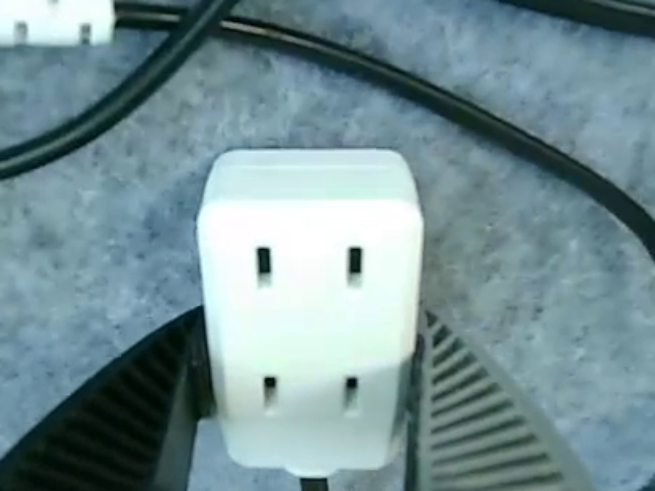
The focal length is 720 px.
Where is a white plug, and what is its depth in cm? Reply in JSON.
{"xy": [308, 233], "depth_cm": 10.3}
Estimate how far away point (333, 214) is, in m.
0.102
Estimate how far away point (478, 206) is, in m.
0.136
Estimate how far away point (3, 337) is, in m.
0.134
